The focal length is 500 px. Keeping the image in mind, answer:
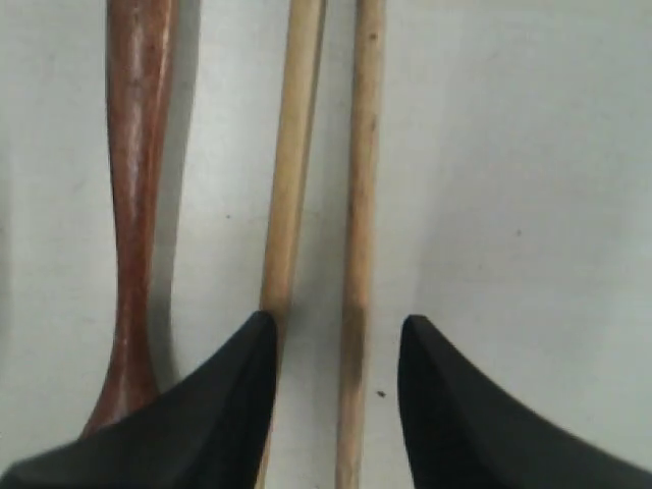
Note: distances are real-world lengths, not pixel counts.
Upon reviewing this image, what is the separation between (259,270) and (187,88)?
50mm

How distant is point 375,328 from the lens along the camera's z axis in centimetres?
13.8

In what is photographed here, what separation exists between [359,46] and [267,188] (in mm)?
42

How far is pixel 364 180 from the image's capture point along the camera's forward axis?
12.8 centimetres

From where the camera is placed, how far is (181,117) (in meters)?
0.12

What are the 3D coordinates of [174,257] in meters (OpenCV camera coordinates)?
(-0.040, 0.009, 0.133)

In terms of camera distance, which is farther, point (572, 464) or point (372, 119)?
point (372, 119)

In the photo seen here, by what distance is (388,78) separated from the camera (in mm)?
123

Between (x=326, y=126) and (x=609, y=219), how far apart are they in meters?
0.08

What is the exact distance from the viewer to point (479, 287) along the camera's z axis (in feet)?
0.44

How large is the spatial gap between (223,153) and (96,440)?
77 mm

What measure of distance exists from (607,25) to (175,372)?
0.462 ft

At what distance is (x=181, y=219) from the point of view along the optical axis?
131mm

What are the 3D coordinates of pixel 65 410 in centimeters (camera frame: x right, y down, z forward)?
(-7.3, 5.3, 14.3)

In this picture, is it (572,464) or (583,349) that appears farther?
(583,349)

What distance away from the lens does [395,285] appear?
0.14 metres

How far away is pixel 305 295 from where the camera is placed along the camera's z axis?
0.14 m

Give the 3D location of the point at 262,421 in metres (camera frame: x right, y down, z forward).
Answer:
(-0.013, 0.041, 0.105)

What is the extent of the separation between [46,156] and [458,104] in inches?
4.07

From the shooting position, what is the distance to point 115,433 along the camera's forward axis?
67 millimetres

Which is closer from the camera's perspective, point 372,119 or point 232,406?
point 232,406
